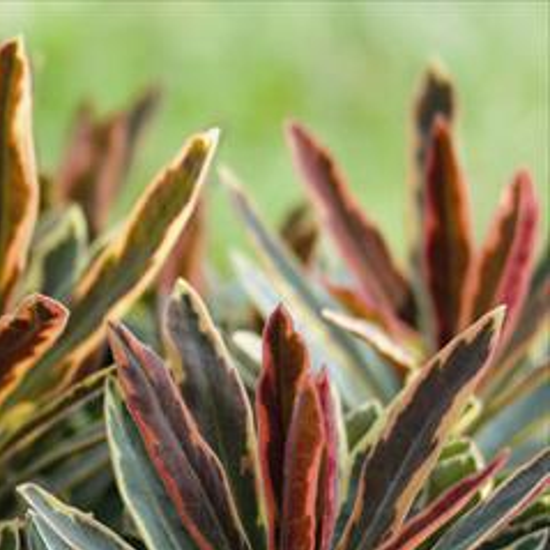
What's the distance to the pointed leaf located at (8, 169) from the camera position? Measure in cm.
=> 54.5 centimeters.
Let me check the distance from the spot at (155, 208) to the pointed leaf located at (8, 169). Measure in cm.
=> 3.3 centimeters.
what is distance between the spot at (51, 408) and the spot at (385, 466)
Measure in cm.
=> 7.9 centimeters.
